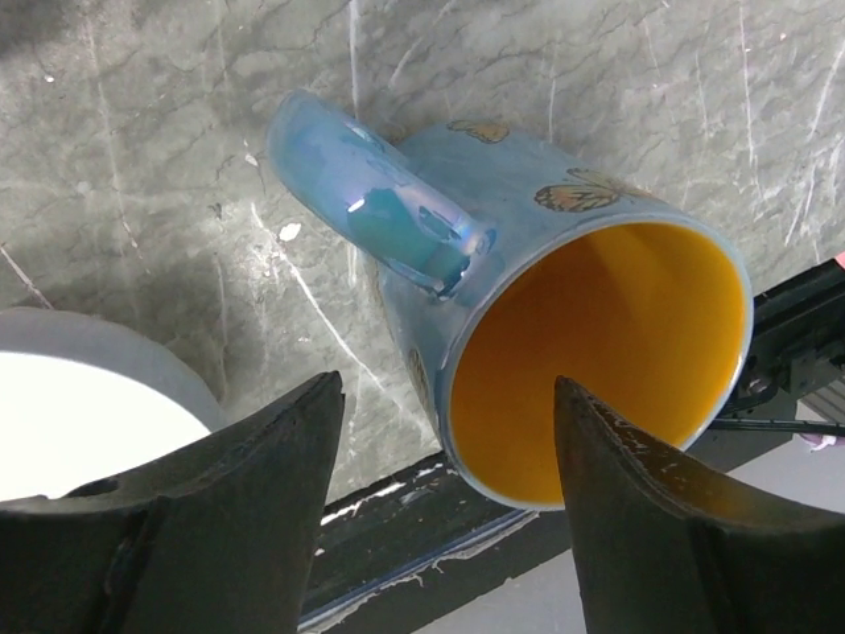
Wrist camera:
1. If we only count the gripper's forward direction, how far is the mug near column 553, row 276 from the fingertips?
The mug near column 553, row 276 is 0.054 metres ahead.
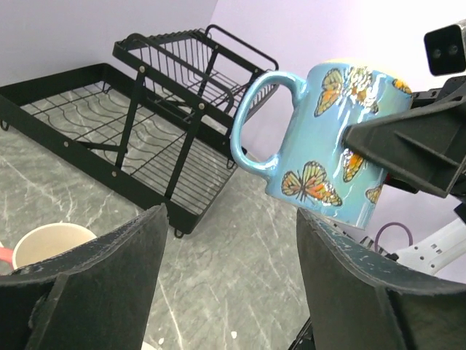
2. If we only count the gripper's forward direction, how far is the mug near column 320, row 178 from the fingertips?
The mug near column 320, row 178 is 0.058 metres ahead.
